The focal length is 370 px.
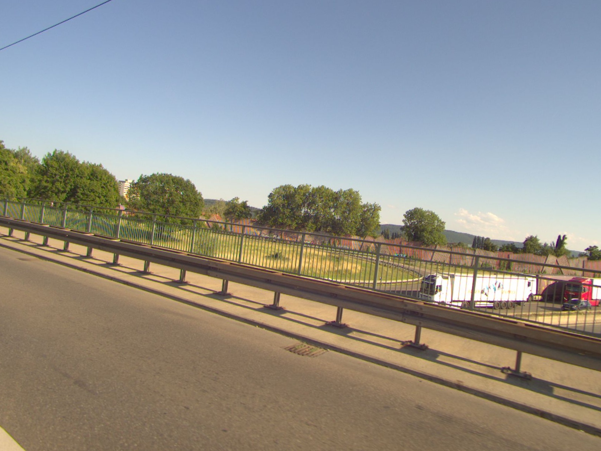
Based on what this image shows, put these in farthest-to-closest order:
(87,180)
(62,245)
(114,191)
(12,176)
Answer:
(114,191)
(87,180)
(12,176)
(62,245)

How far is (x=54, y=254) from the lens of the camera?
10807mm

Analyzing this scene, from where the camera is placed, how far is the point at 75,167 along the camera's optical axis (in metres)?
75.4

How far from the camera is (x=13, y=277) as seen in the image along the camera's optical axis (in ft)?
25.0

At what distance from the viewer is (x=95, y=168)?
8103cm

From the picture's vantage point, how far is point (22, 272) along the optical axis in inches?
319

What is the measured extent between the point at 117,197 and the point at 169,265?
82.6 metres

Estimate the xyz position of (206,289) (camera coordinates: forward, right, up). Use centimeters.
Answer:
(815, -206, -134)

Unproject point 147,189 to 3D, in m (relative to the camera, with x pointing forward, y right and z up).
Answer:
(81.88, -32.98, 7.47)

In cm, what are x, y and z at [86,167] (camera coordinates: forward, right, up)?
(7663, -4271, 1099)

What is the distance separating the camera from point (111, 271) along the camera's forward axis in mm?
9094

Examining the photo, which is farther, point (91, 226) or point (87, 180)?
point (87, 180)

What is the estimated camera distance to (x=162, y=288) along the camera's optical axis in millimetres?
7734

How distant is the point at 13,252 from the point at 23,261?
1.79m

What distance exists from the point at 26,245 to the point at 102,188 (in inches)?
3002

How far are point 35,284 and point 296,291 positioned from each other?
16.2 feet

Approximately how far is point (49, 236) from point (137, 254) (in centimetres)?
427

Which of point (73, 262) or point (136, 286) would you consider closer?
point (136, 286)

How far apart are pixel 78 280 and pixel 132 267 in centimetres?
200

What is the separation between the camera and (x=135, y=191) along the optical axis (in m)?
82.3

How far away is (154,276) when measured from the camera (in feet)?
29.8

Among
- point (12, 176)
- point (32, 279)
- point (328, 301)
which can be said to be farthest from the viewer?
point (12, 176)

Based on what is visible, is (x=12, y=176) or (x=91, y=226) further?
(x=12, y=176)
